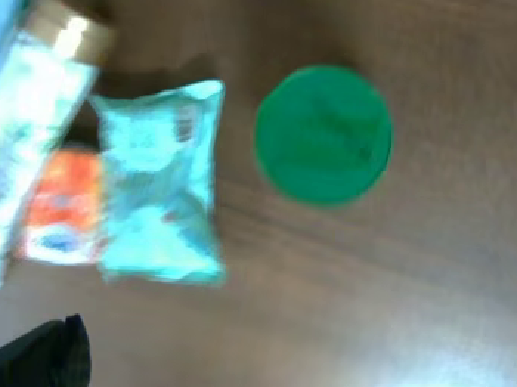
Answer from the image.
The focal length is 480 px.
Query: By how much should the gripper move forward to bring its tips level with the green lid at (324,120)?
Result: 0.142 m
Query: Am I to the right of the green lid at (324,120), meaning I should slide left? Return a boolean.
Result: false
